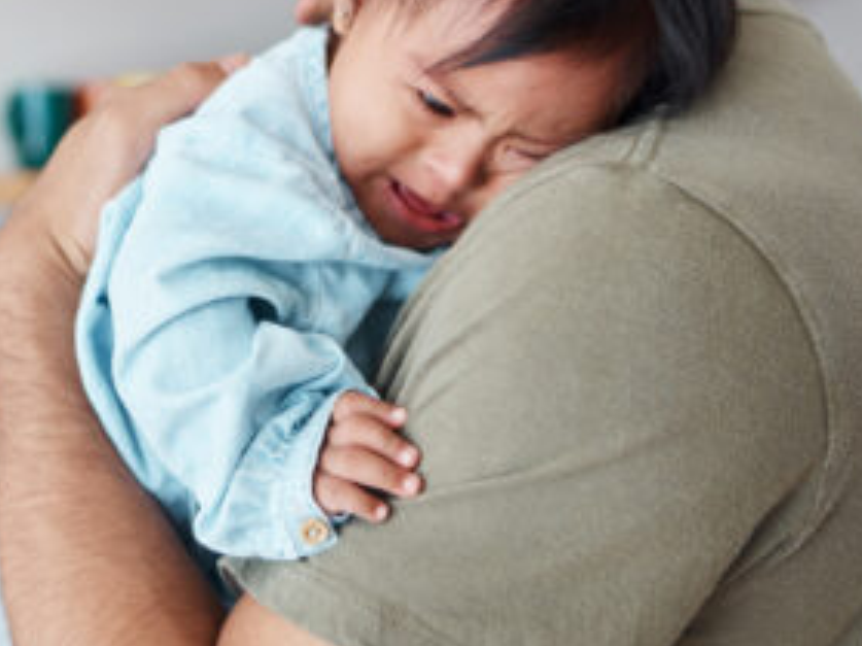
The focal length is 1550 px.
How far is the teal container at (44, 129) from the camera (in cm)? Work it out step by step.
Edge pixels: (34, 82), (34, 171)
Actual size ~ 12.0 cm
Size in the image = 171 - 82 = 89 px
Distance from the camera = focal length * actual size / size in the image = 1550 * 12.0 / 89 = 209.0 cm
